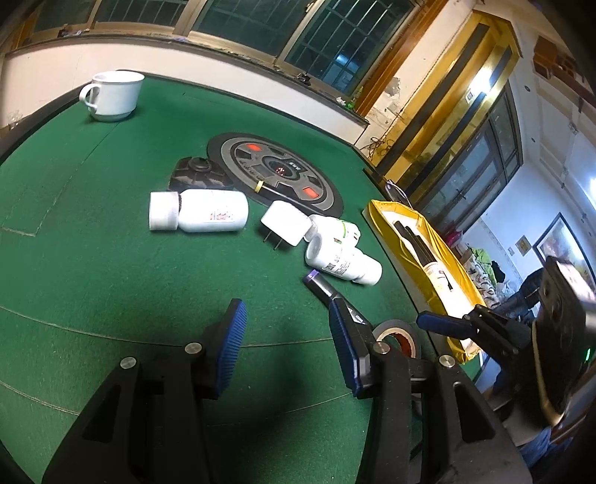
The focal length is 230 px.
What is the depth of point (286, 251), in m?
0.221
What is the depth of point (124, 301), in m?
0.114
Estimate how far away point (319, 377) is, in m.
0.145
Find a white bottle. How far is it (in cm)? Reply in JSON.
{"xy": [193, 210], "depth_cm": 16.0}
